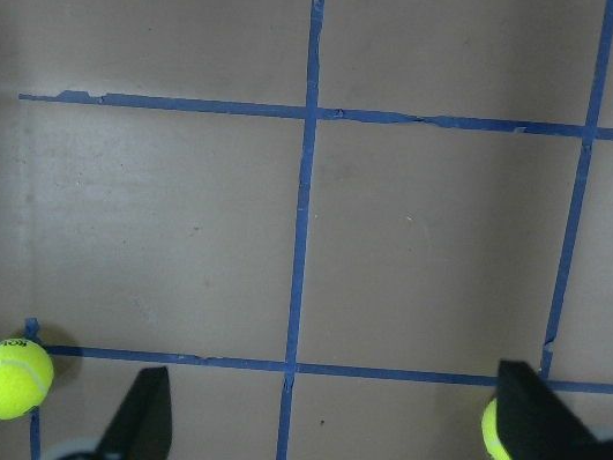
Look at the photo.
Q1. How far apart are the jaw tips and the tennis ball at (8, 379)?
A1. Roughly 39.7cm.

